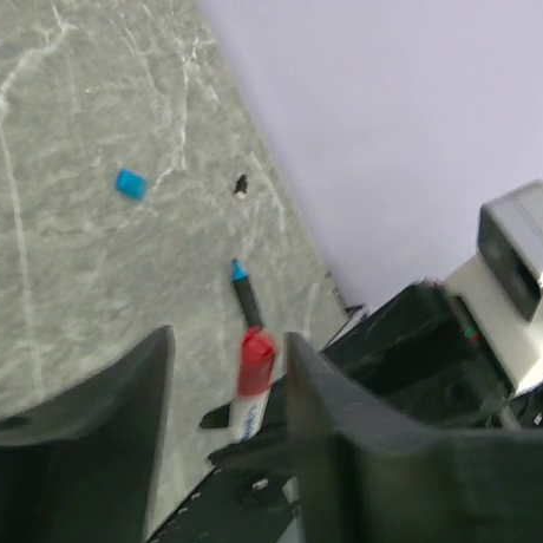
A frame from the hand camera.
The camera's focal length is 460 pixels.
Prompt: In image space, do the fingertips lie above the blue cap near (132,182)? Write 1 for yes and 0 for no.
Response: 0.

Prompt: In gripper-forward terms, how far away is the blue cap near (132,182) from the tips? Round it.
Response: Around 33 centimetres forward.

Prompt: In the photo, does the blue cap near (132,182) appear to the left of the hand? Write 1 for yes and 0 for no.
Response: 1

